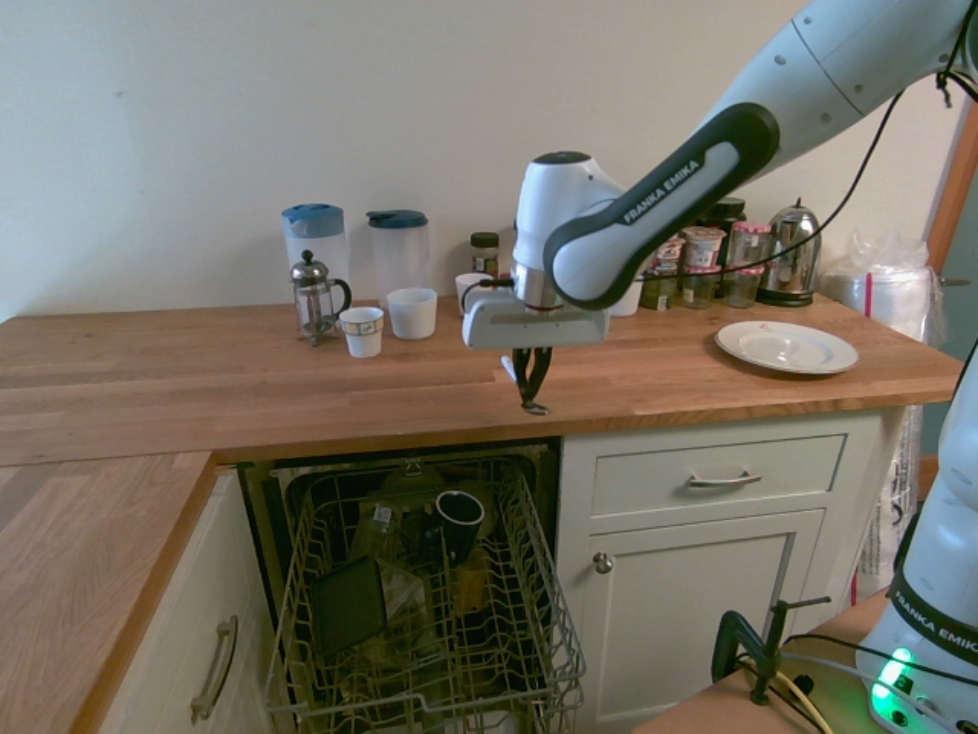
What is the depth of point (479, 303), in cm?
77.5
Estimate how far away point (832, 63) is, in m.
0.50
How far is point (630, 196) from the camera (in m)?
0.58
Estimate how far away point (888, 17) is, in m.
0.47
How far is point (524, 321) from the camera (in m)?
0.81
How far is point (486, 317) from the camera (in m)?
0.79
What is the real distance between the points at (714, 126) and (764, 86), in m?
0.05
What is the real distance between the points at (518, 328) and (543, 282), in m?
0.08
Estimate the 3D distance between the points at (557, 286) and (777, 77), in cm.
26.6
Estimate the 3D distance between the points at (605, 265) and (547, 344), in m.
0.24
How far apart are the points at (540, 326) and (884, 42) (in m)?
0.46
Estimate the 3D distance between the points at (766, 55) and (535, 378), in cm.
47.5
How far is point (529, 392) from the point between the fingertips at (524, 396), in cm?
2.0
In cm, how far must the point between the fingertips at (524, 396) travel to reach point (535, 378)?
4.3
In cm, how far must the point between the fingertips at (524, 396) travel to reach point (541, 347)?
9.4
